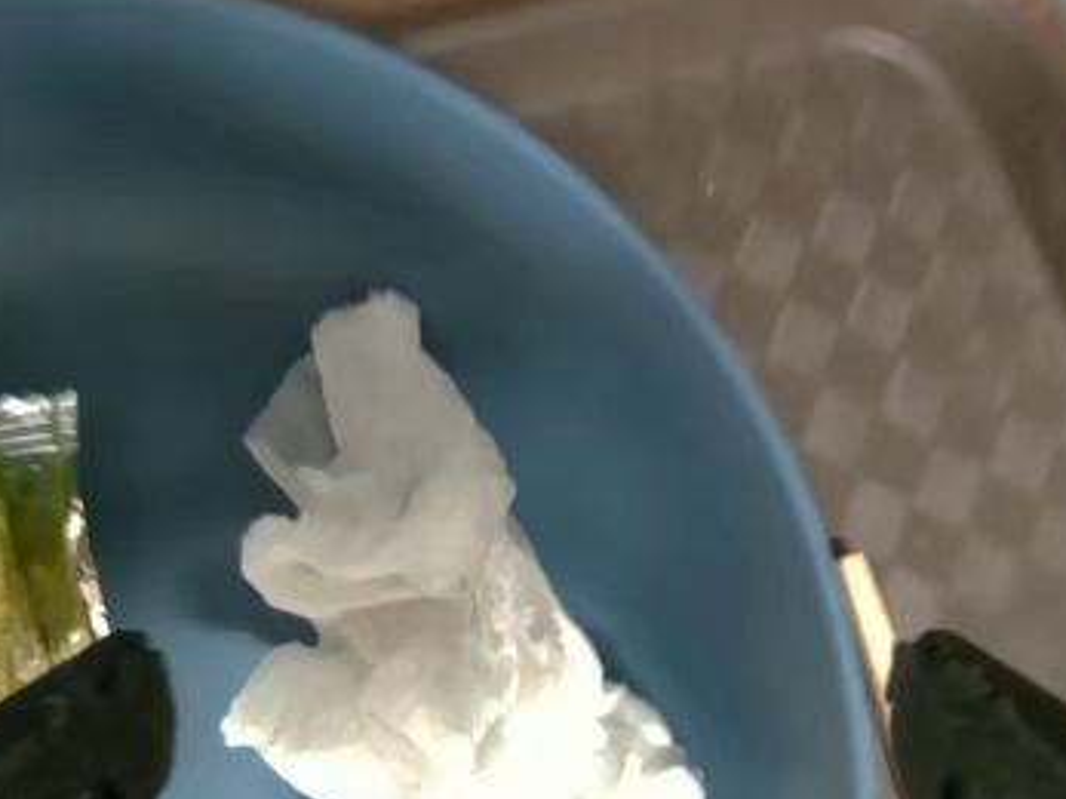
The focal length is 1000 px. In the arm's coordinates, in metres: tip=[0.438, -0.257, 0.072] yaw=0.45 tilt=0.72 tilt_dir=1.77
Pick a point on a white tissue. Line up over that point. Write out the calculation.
White tissue: at (496, 772)
Where the gripper would land: (454, 656)
Gap right in the picture ≈ 0.006 m
Gap up in the picture ≈ -0.015 m
Picture right, in the arm's axes = (cos(yaw), sin(yaw)) = (cos(0.45), sin(0.45)) = (0.900, 0.435)
Picture up, in the arm's axes = (-sin(yaw), cos(yaw)) = (-0.435, 0.900)
Move = gap right * picture right + gap up * picture up = 0.006 * (0.900, 0.435) + (-0.015) * (-0.435, 0.900) = (0.012, -0.011) m
Goal = tip + move = (0.438, -0.257) + (0.012, -0.011) = (0.450, -0.268) m
Length of the move = sqrt(0.012^2 + (-0.011)^2) = 0.016 m
Lined up already (within 0.02 m)? 0.016 < 0.02, so yes
